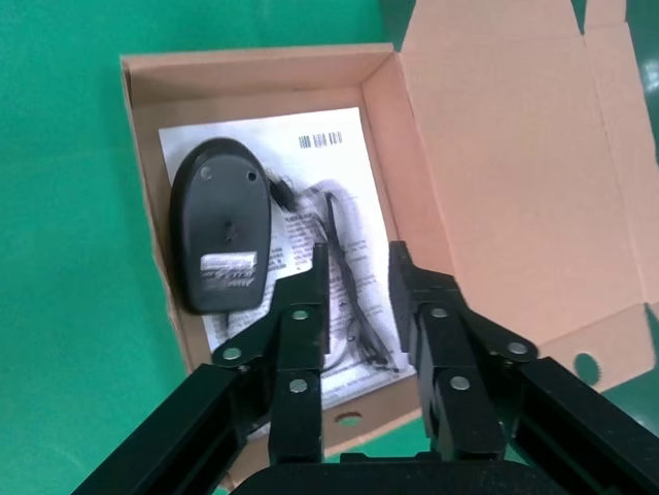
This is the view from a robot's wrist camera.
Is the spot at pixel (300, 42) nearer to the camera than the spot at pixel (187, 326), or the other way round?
spot at pixel (187, 326)
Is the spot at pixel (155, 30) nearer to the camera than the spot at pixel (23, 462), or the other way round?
spot at pixel (23, 462)
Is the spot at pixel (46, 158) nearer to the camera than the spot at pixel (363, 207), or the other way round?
spot at pixel (46, 158)
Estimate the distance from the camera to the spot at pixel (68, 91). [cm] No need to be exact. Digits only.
28
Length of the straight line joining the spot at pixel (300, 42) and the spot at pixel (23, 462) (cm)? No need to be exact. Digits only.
34
